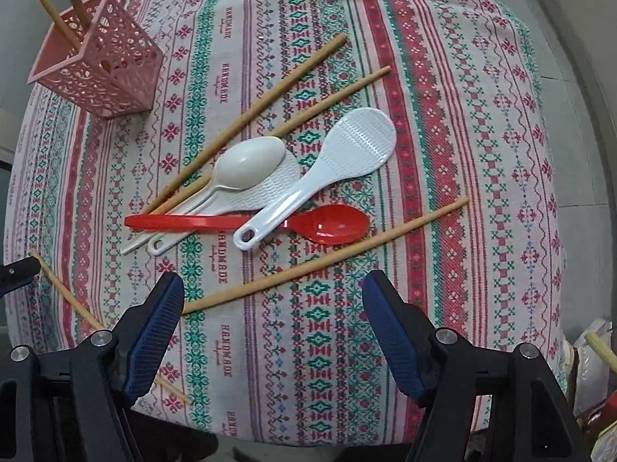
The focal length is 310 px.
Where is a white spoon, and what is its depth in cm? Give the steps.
Location: (254, 158)
Endpoints: (219, 158), (234, 190)
Apparent size = sqrt((234 - 219)^2 + (190 - 158)^2) = 35 px
Physical size: about 2.6 cm
Depth = focal length * physical size / apparent size = 310 * 2.6 / 35 = 23.0 cm
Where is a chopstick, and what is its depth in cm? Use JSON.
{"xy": [237, 292], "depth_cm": 21.0}
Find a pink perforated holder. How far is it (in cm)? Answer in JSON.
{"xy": [112, 77], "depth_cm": 21.0}
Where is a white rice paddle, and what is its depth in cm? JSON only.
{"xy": [360, 143], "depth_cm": 21.3}
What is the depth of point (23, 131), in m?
0.322
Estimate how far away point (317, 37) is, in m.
0.241
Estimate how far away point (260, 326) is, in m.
0.205
